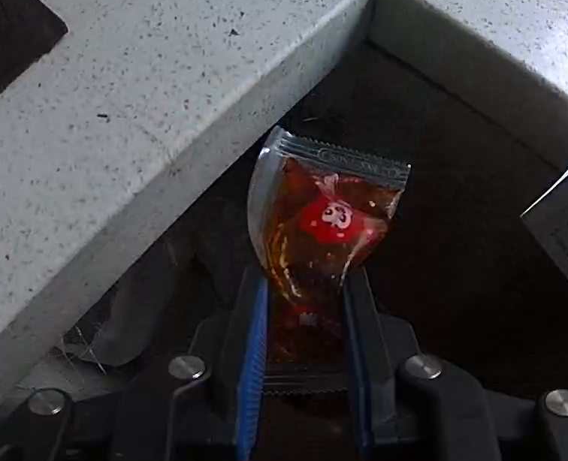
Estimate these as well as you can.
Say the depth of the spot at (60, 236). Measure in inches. 6.4
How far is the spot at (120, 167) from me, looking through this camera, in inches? 6.8
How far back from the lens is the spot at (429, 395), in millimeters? 71
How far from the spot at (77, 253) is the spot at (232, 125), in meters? 0.087
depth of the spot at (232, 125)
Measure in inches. 7.8
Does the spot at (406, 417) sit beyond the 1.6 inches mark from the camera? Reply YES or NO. YES.
